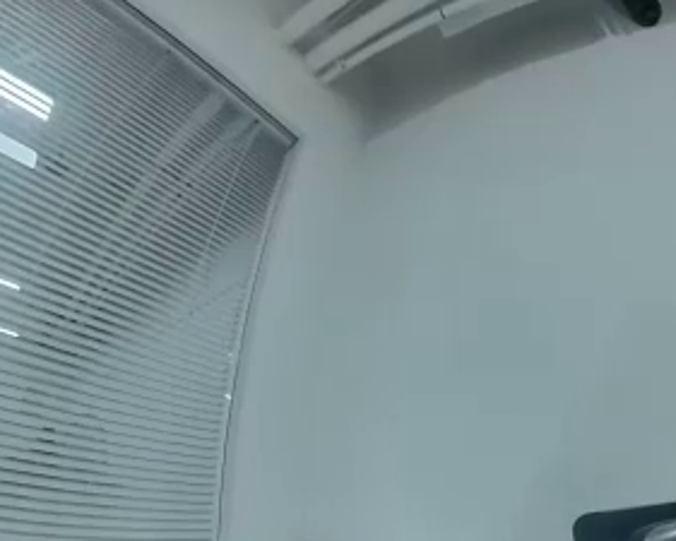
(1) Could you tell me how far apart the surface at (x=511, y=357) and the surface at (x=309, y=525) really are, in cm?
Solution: 81.0cm.
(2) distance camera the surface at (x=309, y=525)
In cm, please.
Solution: 97.4cm.
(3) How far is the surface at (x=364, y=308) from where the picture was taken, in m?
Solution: 1.190m.
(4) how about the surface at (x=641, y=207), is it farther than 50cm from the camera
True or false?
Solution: True.
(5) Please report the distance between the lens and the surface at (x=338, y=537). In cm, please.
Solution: 87.9cm.
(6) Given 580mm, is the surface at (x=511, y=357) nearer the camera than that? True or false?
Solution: False.
